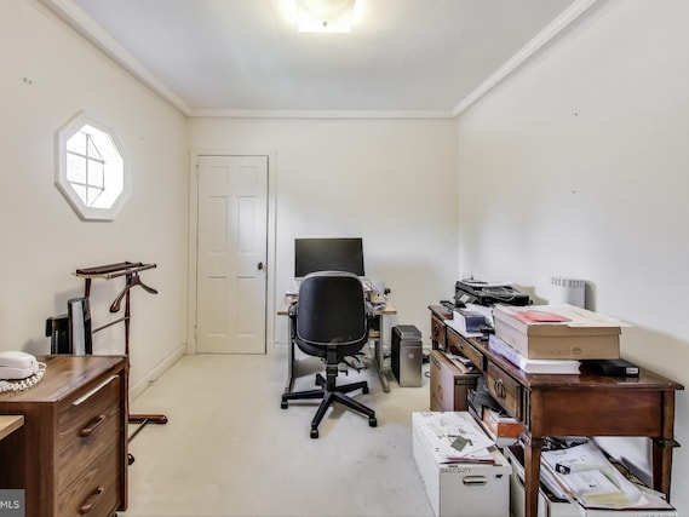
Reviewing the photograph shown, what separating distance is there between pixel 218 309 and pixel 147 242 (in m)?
1.10

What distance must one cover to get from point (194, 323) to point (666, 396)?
3585mm

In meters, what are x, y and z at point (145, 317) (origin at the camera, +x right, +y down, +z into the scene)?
(-1.68, 0.50, 2.76)

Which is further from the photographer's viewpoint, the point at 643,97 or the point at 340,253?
the point at 340,253

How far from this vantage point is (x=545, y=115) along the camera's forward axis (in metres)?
2.23

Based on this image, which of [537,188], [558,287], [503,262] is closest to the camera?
[558,287]

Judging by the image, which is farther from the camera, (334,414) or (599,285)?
(334,414)

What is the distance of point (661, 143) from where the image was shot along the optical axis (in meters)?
1.50

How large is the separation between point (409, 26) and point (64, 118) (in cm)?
209

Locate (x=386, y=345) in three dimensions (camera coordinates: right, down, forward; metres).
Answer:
(0.43, 0.90, 3.50)

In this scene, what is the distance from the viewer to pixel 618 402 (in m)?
1.34

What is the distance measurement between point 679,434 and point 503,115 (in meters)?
2.28

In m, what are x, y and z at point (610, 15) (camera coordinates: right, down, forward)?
(1.33, -1.22, 1.76)

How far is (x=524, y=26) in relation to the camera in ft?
6.84

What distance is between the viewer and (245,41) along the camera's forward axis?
219cm

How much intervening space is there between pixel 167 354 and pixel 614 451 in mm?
3326

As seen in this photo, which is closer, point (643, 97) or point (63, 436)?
point (63, 436)

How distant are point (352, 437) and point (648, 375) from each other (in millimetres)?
1546

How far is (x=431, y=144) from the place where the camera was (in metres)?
3.61

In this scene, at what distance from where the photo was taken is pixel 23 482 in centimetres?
104

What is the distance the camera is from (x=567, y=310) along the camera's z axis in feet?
5.36

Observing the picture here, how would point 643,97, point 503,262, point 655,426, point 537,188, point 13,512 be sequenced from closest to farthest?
point 13,512 < point 655,426 < point 643,97 < point 537,188 < point 503,262

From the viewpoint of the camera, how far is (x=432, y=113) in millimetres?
3535
